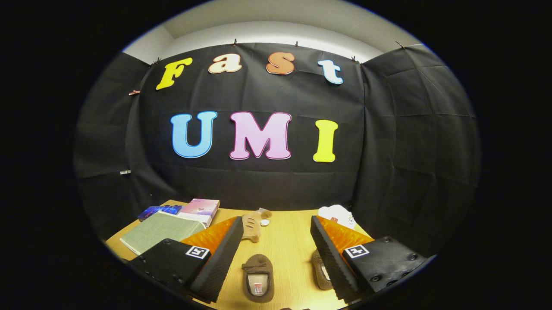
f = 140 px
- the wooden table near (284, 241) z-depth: 18.9 inches
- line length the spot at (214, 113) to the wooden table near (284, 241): 33.5 inches
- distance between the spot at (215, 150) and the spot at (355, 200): 41.8 inches
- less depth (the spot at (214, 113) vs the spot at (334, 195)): the spot at (214, 113)
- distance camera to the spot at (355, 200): 36.7 inches
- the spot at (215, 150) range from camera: 30.6 inches
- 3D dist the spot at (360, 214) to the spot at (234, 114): 46.0 inches
